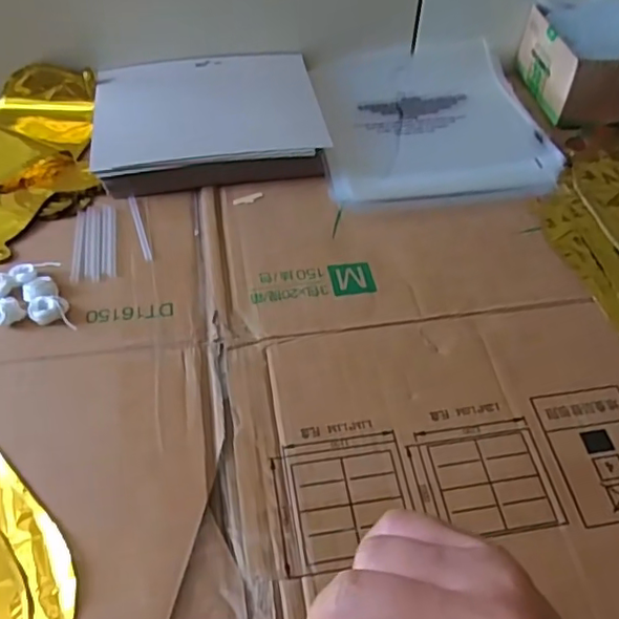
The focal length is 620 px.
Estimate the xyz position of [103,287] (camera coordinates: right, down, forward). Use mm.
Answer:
(-161, -17, 488)

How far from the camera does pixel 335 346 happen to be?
452mm

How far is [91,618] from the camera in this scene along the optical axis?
33.5 centimetres

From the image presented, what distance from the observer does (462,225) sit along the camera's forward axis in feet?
1.76

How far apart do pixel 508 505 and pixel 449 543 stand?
7.78 inches

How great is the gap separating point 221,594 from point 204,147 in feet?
1.25

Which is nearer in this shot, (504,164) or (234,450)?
(234,450)

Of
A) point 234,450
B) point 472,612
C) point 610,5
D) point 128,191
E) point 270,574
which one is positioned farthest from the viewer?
point 610,5

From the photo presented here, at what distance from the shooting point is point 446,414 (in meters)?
0.42

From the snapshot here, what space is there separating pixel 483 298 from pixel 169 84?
377 millimetres

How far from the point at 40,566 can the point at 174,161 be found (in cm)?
34.9

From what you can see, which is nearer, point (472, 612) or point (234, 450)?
point (472, 612)

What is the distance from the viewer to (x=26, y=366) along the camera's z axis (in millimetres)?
437

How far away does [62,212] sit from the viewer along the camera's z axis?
54.0cm

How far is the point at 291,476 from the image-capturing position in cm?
39.1

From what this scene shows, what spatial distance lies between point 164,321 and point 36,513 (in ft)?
0.52

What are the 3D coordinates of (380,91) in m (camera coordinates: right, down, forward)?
(0.075, -0.230, 0.661)

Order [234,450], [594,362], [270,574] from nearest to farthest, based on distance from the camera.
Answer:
[270,574] → [234,450] → [594,362]

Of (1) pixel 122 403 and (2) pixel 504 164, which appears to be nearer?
(1) pixel 122 403

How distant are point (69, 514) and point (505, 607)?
0.912 feet

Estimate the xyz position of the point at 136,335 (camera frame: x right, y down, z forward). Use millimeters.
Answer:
(-126, 19, 457)

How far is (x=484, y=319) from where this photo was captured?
472 mm

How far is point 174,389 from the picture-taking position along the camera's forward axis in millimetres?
428
